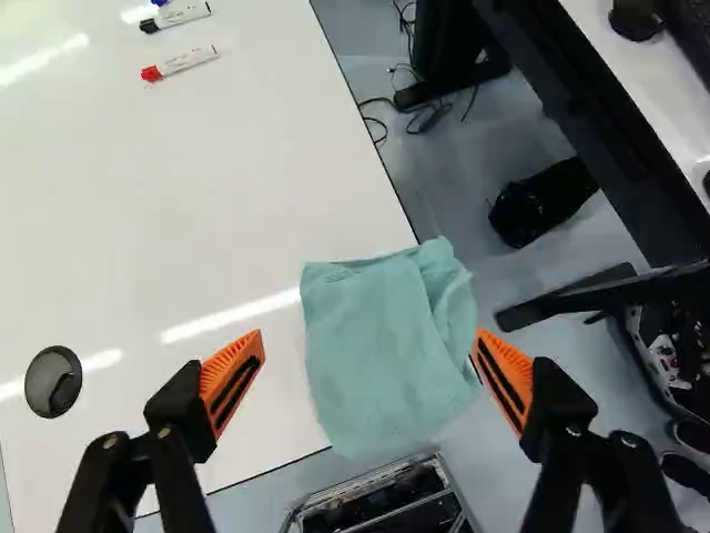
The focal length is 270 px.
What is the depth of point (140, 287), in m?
0.344
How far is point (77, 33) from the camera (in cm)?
43.9
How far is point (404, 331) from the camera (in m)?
0.263
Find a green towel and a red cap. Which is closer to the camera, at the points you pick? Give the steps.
Green towel: at (391, 321), depth ≈ 26.2 cm
Red cap: at (151, 74), depth ≈ 39.7 cm
Comparison: 26.2 < 39.7
Closer to the camera: green towel
